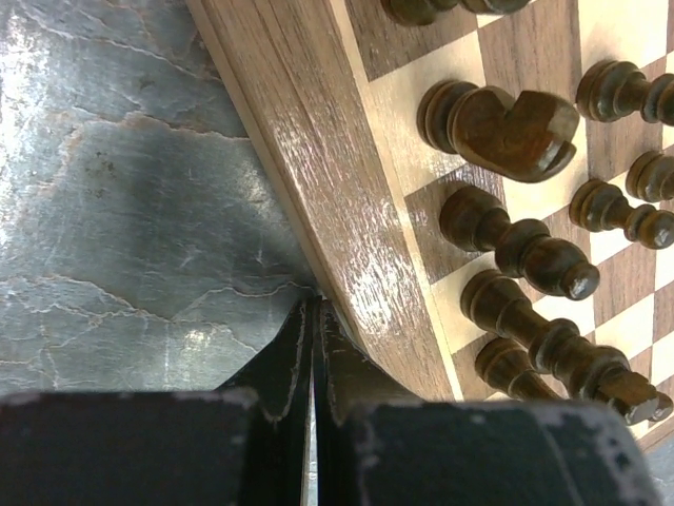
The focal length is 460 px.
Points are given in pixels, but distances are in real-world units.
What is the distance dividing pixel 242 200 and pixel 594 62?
4.26 inches

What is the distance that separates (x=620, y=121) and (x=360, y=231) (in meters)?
0.092

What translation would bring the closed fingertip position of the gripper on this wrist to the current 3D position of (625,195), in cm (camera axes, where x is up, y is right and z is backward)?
(3.9, 10.6, -1.0)

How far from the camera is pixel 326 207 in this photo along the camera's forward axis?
118mm

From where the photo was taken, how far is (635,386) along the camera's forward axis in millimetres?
127

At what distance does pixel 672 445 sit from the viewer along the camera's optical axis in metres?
0.316

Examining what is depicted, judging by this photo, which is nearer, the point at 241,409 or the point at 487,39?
the point at 241,409

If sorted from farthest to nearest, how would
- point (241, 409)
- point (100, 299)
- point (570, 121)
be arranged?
point (100, 299) → point (570, 121) → point (241, 409)

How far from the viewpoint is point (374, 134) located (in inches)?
4.53

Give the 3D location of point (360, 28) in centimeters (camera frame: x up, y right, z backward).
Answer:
(5.1, 0.5, -10.4)

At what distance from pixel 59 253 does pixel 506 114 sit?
0.115 metres

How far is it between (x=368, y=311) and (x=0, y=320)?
10.0 cm

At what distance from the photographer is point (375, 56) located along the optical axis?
0.108 m

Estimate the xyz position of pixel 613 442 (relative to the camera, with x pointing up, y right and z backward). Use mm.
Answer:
(-13, 19, -33)

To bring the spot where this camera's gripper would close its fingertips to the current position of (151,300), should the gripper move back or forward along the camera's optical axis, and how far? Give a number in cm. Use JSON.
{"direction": "back", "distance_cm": 2.0}

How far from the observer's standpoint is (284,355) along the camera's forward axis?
0.312 feet

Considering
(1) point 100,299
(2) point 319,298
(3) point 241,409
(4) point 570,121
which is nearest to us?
(3) point 241,409

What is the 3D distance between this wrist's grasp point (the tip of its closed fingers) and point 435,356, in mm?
43

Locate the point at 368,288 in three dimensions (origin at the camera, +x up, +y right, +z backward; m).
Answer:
(-0.010, 0.009, -0.132)

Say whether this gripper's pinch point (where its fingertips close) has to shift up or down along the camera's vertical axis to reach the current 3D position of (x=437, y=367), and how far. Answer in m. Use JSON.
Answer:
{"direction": "down", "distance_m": 0.020}

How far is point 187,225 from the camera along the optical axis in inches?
4.90

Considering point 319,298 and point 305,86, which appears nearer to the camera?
point 305,86

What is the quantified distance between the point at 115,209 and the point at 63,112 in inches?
1.01

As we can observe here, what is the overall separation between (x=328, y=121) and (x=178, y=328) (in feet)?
0.249

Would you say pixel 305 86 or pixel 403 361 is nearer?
pixel 305 86

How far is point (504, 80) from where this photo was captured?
0.124m

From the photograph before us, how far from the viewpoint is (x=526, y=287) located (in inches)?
6.32
